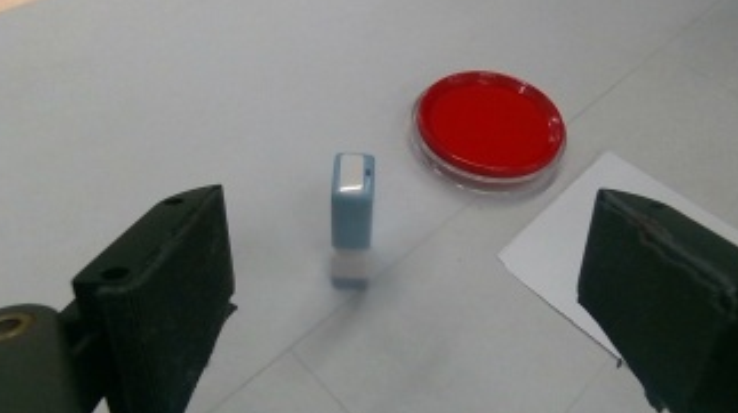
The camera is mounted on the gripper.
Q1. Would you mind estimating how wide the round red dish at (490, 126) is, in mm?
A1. About 76 mm, judging by the image.

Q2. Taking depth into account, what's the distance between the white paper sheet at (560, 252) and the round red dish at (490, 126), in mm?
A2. Straight line: 75 mm.

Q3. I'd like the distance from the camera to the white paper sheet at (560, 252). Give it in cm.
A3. 22.9 cm, roughly.

